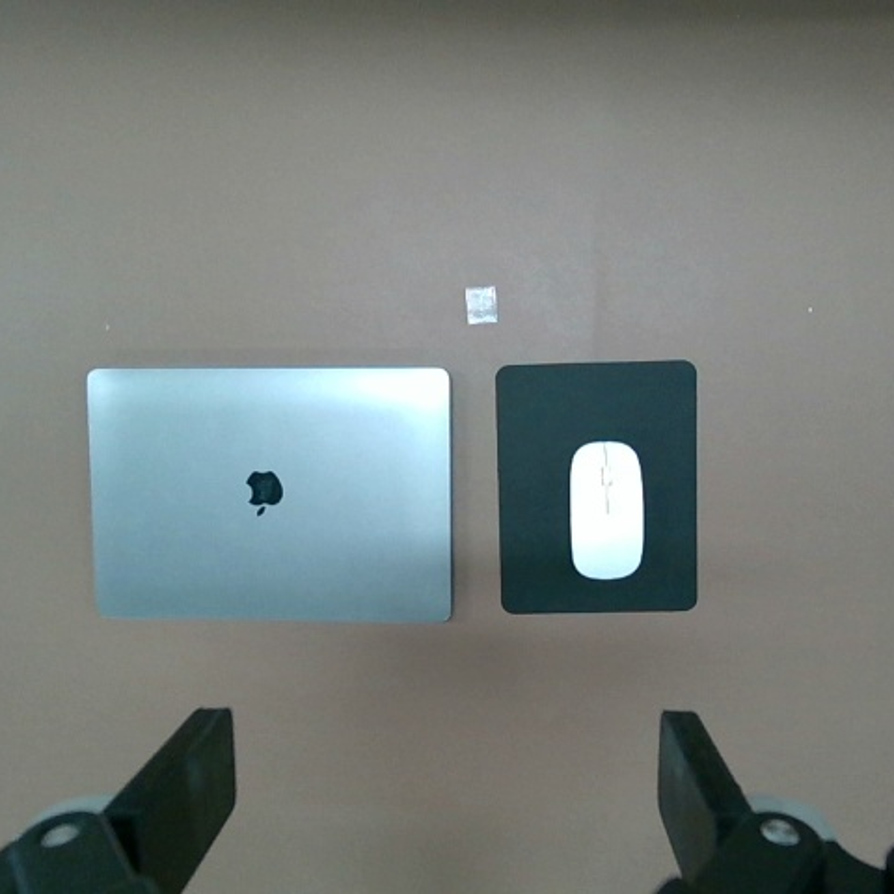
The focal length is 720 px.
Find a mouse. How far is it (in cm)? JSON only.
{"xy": [606, 466], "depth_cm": 59.4}
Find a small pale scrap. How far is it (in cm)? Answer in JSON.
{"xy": [481, 298], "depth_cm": 58.6}
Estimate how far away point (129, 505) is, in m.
0.604
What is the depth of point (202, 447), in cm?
59.7
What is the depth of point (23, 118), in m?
0.589
